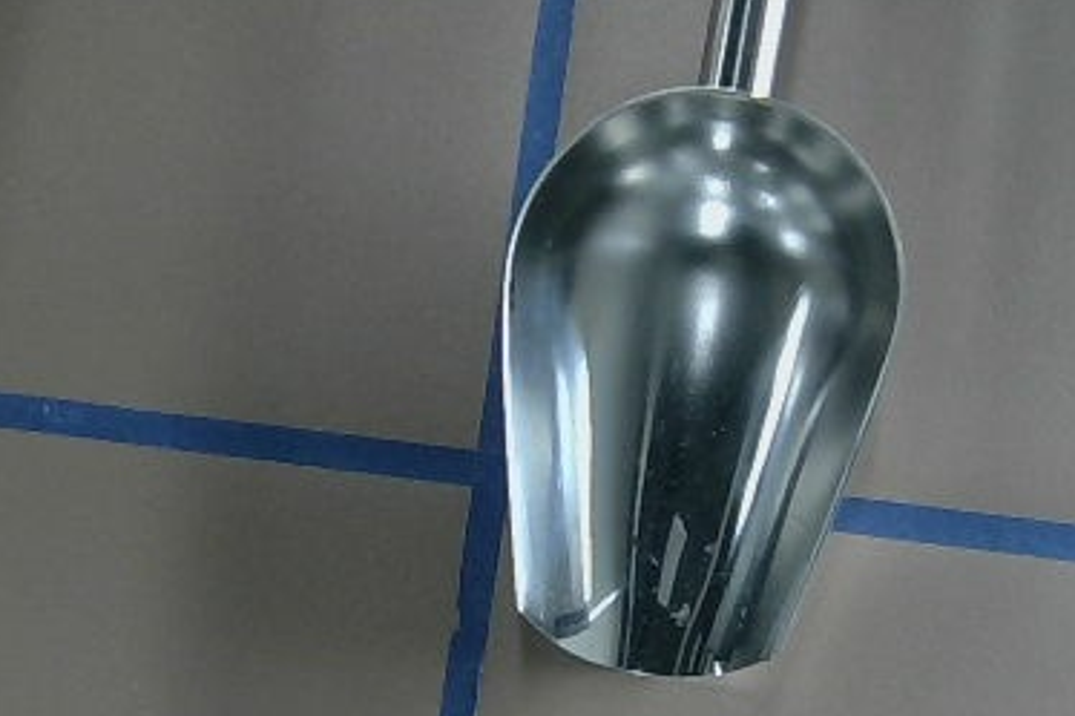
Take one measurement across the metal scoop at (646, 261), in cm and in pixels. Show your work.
Real span ≈ 9.5 cm
Edge pixels: (507, 261), (898, 261)
Span in the image = 898 - 507 = 391 px
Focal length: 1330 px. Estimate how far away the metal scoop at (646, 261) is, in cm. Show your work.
Depth = focal length × real span / span in the image = 1330 × 9.5 / 391 = 32.3 cm
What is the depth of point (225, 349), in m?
0.371
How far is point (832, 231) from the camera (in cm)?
32.2
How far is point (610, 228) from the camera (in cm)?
33.1
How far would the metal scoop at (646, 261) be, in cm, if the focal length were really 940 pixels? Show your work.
Depth = focal length × real span / span in the image = 940 × 9.5 / 391 = 22.8 cm
